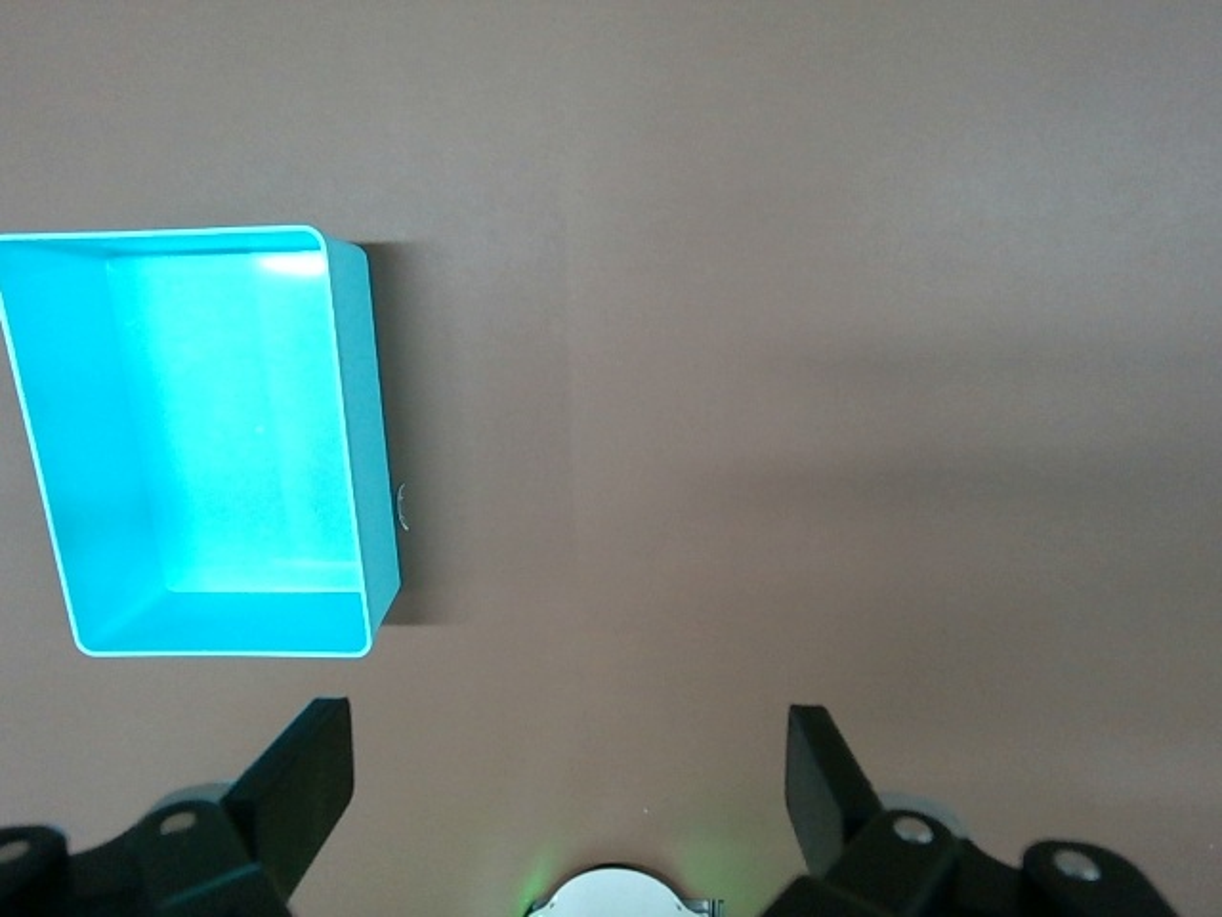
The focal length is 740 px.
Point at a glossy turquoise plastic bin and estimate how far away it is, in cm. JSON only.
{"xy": [197, 363], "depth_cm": 62.5}
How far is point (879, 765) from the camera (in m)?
0.69
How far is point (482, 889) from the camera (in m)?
0.75
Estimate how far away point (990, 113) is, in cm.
55.0
